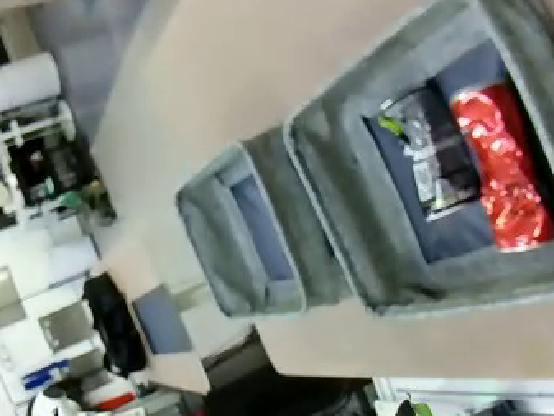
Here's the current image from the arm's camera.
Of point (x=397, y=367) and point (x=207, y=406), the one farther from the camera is point (x=207, y=406).
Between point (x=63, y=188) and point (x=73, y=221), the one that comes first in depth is point (x=63, y=188).
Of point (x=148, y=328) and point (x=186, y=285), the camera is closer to point (x=186, y=285).
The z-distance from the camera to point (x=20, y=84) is 5.22 m.
